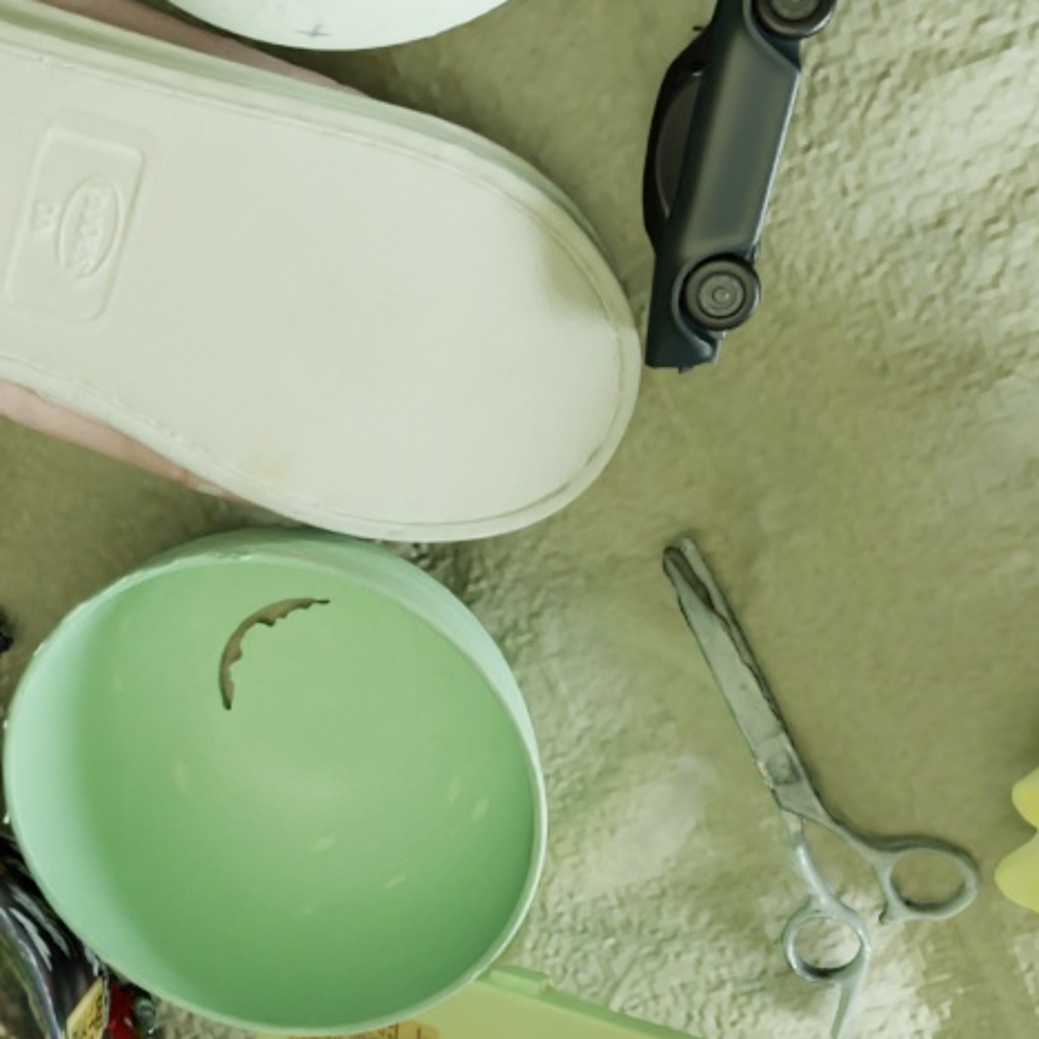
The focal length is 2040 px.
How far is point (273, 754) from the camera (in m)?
0.536
